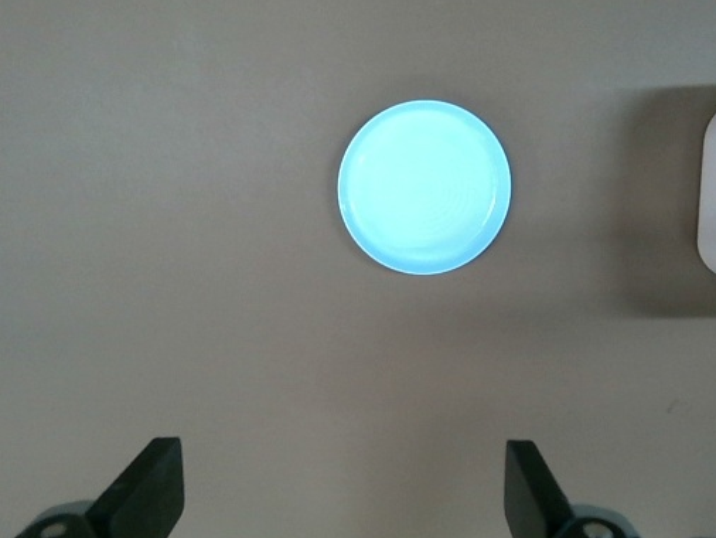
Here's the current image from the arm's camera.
- Find the distance between pixel 677,399 and the camera.
- Roughly 25.0 in.
- What depth does the camera see pixel 246,259 at?
- Its depth is about 24.5 in.
- Report the point-to-point distance between pixel 133,282 and pixel 484,258.
- That's roughly 15.7 in.
- Depth to pixel 287,106, please.
- 23.3 in from the camera.
- Pixel 677,399 is how far from pixel 295,443?
- Somewhere around 18.0 in.
- Let me know the depth of pixel 44,74.
- Somewhere near 23.4 in.
- From the camera, how far is pixel 133,282?
- 24.9 in or so.
- What is the distance between the camera and pixel 484,258?
- Pixel 484,258 sits about 24.2 in away.
